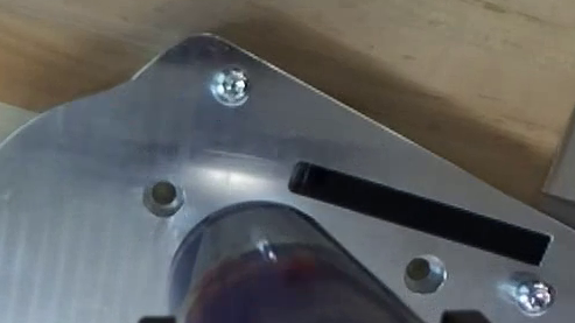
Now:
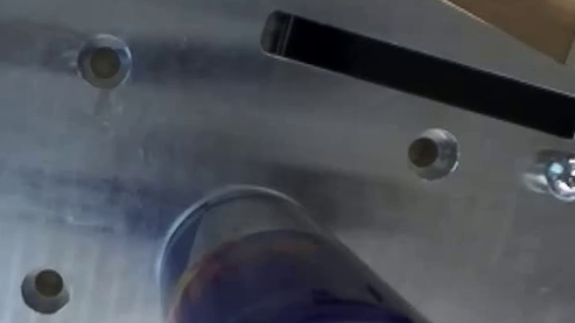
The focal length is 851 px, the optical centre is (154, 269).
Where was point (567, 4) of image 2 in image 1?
[542, 151]
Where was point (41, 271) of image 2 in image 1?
out of view
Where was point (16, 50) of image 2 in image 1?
[95, 186]
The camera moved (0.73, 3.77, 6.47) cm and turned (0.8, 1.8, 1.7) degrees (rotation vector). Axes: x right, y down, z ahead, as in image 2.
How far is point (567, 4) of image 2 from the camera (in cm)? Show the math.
In image 1: (542, 151)
Lens distortion: small
With the camera's turn undone = (542, 151) rotated by (-0.8, -1.8, -1.7) degrees = (506, 154)
Disparity in y = 154 - 4 = 150 px
Pixels from centre = 154 - 269 = -115 px
Depth = (focal length × move down - pixels from centre × move ahead) / disparity = (851 × 3.77 - (-115) × 6.47) / 150 = (3208.27 - (-744.05)) / 150 = 3952.32 / 150 = 26.3 cm
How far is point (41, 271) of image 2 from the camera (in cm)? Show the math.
In image 1: out of view, so can't triangulate
Depth by eye ≈ 25.8 cm
